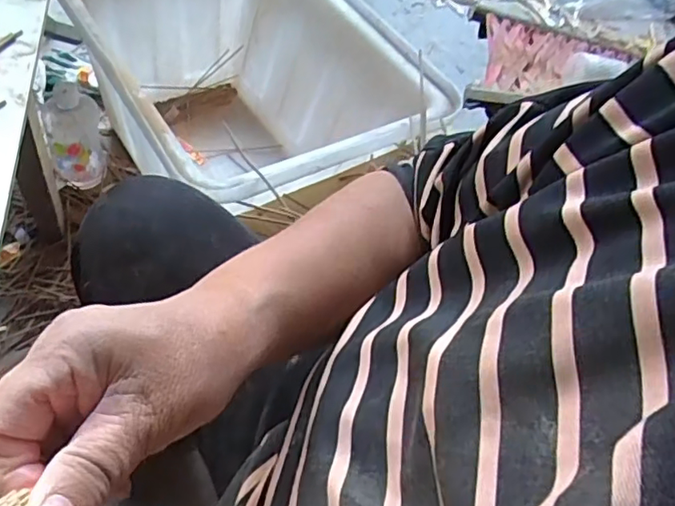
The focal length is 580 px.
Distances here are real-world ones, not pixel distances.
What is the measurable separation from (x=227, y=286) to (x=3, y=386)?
0.322ft

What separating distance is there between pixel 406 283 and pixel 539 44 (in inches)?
32.67

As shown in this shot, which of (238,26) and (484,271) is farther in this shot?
(238,26)

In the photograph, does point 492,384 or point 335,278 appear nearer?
point 492,384

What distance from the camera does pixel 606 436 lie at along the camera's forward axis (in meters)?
0.174

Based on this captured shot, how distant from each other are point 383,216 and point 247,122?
3.096ft

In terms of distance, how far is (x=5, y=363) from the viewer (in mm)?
769

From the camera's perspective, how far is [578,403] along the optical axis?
0.595 ft

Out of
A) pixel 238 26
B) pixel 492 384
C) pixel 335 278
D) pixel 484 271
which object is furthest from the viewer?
pixel 238 26

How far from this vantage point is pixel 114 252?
44.0 cm

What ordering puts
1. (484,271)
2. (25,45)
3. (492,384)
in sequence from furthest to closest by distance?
(25,45)
(484,271)
(492,384)

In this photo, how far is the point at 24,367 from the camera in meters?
0.180

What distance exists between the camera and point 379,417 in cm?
22.4

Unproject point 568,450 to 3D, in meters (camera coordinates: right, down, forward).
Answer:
(0.060, 0.053, 0.177)

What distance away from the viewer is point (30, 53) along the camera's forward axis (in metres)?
0.551

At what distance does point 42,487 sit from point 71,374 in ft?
0.117

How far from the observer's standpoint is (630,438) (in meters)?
0.162

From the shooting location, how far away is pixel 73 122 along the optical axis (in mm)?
946

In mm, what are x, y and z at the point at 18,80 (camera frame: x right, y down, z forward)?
(-317, -173, 528)

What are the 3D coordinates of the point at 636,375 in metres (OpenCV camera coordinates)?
(0.077, 0.032, 0.178)

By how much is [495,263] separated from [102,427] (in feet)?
0.504

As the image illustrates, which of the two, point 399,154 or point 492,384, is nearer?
point 492,384

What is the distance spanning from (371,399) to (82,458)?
108 mm
